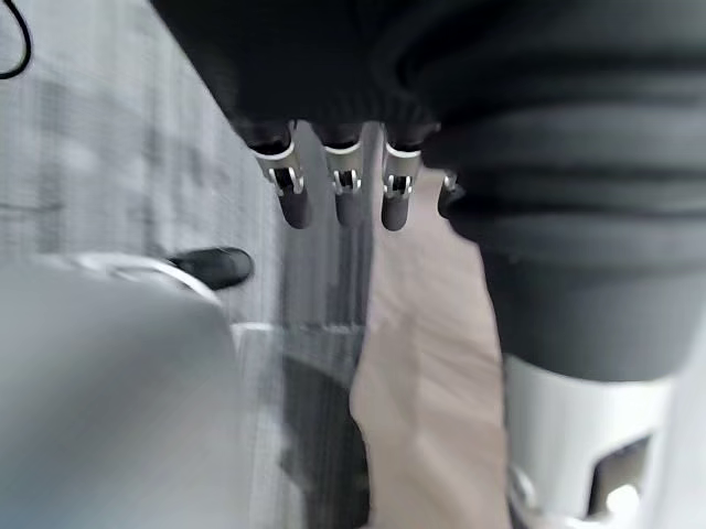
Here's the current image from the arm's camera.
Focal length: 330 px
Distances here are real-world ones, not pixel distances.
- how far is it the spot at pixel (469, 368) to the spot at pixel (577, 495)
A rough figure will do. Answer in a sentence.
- The estimated distance from the spot at pixel (577, 495) to the spot at pixel (469, 368) is 28 cm.
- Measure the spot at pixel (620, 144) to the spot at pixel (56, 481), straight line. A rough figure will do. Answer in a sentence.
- The spot at pixel (620, 144) and the spot at pixel (56, 481) are 19 cm apart.
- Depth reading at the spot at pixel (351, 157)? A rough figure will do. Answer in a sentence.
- The spot at pixel (351, 157) appears at a camera distance of 15 cm.
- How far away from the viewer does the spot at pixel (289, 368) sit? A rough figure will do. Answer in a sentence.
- Measured from the camera, the spot at pixel (289, 368) is 63 cm away.
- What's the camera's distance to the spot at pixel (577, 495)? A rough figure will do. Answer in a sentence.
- The spot at pixel (577, 495) appears at a camera distance of 7 cm.
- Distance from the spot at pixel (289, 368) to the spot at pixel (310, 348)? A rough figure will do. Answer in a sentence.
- Measured point to point, the spot at pixel (310, 348) and the spot at pixel (289, 368) are 5 cm apart.
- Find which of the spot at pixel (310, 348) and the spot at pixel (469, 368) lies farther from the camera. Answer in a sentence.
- Measured from the camera, the farther of the spot at pixel (310, 348) and the spot at pixel (469, 368) is the spot at pixel (310, 348).
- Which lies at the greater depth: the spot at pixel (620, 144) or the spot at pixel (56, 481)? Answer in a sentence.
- From the camera's viewpoint, the farther of the spot at pixel (620, 144) and the spot at pixel (56, 481) is the spot at pixel (56, 481).
